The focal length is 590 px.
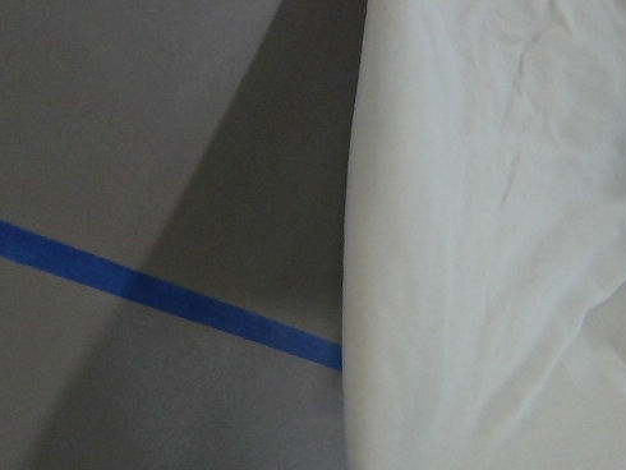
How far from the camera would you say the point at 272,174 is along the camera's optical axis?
0.694 ft

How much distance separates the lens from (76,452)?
20.3cm

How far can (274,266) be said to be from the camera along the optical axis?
220mm

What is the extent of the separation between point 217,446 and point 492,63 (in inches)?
7.40

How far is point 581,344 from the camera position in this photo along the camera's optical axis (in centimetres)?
31.6

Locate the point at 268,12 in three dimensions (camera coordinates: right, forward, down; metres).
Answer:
(-0.015, 0.197, -0.074)

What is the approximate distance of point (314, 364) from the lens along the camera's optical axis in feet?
0.786

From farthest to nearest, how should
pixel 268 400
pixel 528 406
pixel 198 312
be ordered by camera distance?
pixel 528 406, pixel 268 400, pixel 198 312

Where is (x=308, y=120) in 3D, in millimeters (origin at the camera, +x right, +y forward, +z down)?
(-2, 213, -41)

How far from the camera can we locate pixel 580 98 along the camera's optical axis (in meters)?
0.272

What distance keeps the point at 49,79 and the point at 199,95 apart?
0.044m

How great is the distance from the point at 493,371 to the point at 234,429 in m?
0.128

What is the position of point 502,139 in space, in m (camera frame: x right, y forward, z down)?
(0.083, 0.259, -0.042)

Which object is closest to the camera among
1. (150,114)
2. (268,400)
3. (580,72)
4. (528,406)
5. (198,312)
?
(150,114)

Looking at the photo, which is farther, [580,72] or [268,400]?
[580,72]

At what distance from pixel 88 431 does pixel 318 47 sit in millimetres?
154

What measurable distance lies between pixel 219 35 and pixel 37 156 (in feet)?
0.220

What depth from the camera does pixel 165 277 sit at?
0.665 feet

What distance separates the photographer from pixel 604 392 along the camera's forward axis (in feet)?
1.062

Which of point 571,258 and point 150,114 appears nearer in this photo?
point 150,114

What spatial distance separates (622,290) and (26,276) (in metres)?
0.294

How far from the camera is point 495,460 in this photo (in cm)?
28.4

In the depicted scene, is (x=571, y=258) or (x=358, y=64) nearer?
(x=358, y=64)
